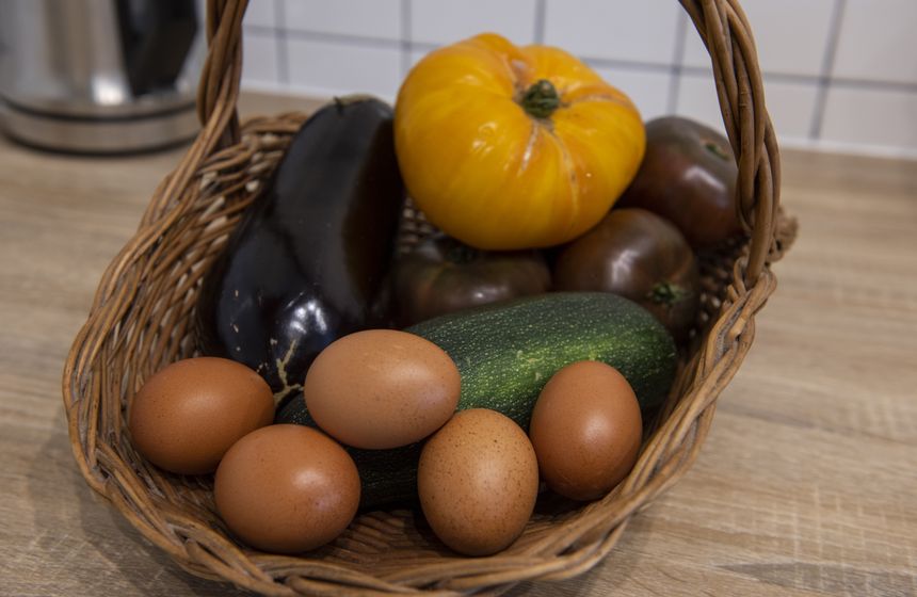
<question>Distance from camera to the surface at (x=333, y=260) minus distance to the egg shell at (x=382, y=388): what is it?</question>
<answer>104 mm</answer>
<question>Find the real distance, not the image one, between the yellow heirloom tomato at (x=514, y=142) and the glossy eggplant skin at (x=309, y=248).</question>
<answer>97 mm</answer>
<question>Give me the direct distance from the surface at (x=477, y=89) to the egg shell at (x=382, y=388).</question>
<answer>165 mm</answer>
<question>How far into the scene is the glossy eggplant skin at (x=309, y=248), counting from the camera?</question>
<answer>538 mm</answer>
